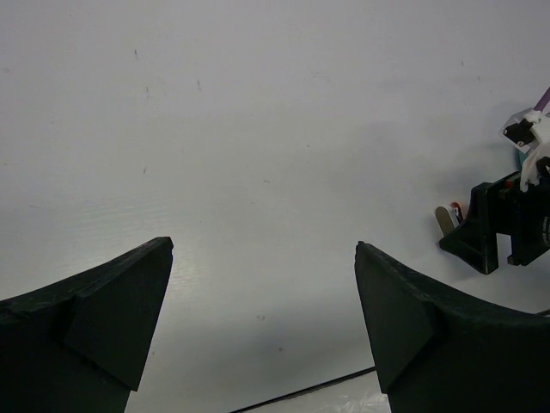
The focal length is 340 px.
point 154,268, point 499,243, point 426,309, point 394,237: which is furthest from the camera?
point 499,243

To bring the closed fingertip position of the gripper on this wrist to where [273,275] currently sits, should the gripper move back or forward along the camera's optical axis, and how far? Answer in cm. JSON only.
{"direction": "forward", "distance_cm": 23.8}

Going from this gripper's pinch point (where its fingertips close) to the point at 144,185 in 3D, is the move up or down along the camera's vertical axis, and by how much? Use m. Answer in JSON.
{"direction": "up", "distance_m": 0.044}

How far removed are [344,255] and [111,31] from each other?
405 millimetres

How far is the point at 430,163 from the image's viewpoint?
48.4cm

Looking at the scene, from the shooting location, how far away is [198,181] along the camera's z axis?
396 millimetres

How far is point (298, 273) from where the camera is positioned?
1.298ft

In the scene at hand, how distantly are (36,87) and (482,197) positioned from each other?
50.3cm

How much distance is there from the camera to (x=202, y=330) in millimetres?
355

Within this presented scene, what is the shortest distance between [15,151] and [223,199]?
0.746 feet

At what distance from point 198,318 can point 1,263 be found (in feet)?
0.655

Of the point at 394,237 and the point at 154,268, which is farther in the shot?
the point at 394,237

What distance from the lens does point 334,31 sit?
1.669 ft

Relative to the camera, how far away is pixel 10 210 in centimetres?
34.2

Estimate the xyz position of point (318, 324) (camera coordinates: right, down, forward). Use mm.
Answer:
(49, 131, 385)

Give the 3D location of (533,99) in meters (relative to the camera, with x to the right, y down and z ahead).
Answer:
(0.443, -0.189, 0.572)

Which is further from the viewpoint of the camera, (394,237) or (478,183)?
(478,183)

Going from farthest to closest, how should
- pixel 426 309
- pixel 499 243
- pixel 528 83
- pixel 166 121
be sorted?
pixel 528 83, pixel 499 243, pixel 166 121, pixel 426 309

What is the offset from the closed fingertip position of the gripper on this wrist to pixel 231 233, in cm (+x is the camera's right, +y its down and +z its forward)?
(-4.4, 1.1, 24.0)

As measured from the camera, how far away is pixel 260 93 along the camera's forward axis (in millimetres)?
449

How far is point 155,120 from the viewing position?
405 millimetres

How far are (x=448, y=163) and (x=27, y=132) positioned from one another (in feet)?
1.774

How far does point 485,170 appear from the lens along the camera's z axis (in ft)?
1.654

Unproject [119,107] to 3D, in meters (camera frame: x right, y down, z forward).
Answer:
(-0.185, -0.121, 0.398)

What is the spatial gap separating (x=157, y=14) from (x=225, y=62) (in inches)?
4.34

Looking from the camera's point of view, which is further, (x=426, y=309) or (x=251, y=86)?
(x=251, y=86)

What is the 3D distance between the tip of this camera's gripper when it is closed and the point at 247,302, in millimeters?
241
